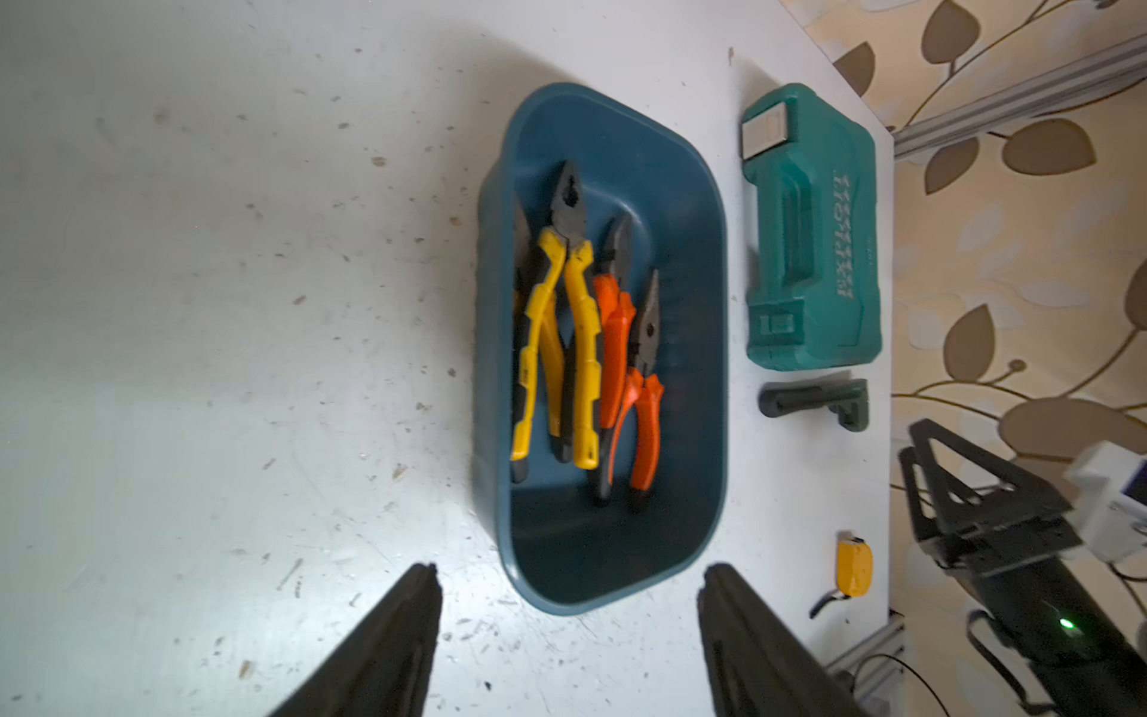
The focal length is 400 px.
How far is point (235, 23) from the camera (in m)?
0.174
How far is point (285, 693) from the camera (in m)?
0.180
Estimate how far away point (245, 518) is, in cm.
17.2
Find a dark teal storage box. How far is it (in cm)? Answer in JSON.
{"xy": [659, 177], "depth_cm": 26.7}
